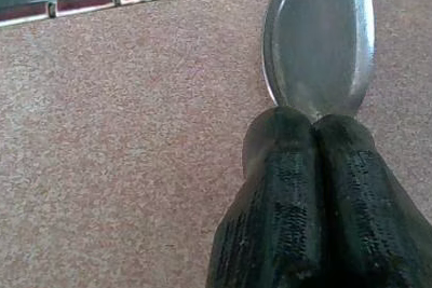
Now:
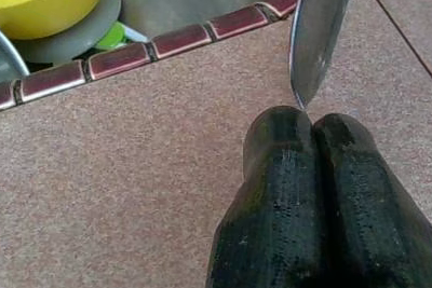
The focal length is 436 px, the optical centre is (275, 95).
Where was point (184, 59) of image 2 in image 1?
out of view
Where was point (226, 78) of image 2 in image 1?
out of view
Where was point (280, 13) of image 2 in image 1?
out of view
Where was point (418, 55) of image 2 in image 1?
out of view
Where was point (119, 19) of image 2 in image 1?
out of view
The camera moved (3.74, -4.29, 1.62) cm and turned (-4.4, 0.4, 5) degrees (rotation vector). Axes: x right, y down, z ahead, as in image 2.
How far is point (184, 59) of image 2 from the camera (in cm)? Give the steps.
Same point in image 1: out of view, so can't triangulate
Depth by eye ≈ 13.2 cm
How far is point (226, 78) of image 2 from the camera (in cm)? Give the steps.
Same point in image 1: out of view, so can't triangulate
Depth by eye ≈ 12.9 cm
